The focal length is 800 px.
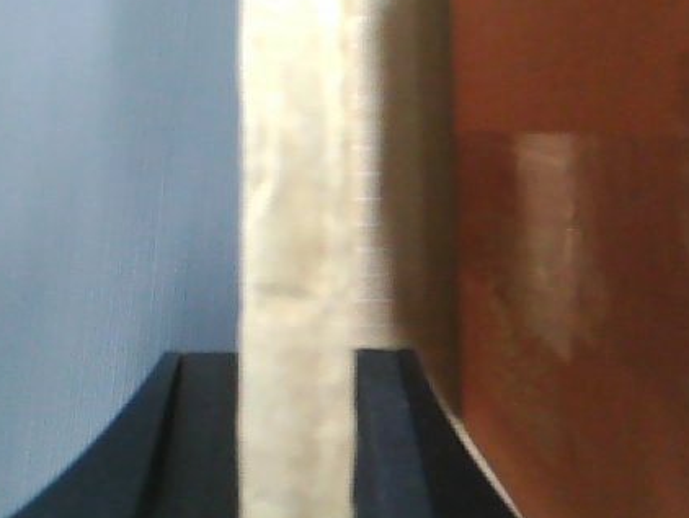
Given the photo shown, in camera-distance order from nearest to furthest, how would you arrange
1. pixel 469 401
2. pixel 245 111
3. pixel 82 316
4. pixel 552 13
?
1. pixel 245 111
2. pixel 552 13
3. pixel 469 401
4. pixel 82 316

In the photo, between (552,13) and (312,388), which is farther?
(552,13)

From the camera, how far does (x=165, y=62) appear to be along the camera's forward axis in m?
0.350

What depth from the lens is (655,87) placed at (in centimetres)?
10.8

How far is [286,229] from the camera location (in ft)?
0.298

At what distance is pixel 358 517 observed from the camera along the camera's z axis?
86 mm

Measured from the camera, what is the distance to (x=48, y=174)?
346 mm

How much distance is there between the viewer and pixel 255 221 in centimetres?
9.1

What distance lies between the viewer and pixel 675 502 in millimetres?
115

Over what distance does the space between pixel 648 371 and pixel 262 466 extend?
59 mm

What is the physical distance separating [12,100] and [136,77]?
0.186 ft

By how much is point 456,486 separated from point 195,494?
2.8cm

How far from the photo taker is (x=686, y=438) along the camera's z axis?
0.366 feet

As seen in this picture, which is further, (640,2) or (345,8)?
(345,8)

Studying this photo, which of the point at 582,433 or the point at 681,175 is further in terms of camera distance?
the point at 582,433

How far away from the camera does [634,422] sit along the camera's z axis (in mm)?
125

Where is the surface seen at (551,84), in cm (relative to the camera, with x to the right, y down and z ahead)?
(3.6, -3.1, 14.1)

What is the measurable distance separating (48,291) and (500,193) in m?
0.235

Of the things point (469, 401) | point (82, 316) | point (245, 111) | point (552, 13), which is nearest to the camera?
point (245, 111)

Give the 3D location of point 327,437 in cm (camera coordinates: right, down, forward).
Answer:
(-0.2, 2.0, 9.4)

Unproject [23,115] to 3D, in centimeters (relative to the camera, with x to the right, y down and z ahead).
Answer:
(-14.4, -6.4, 34.6)

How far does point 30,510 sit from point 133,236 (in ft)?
0.906

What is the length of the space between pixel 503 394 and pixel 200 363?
86 mm
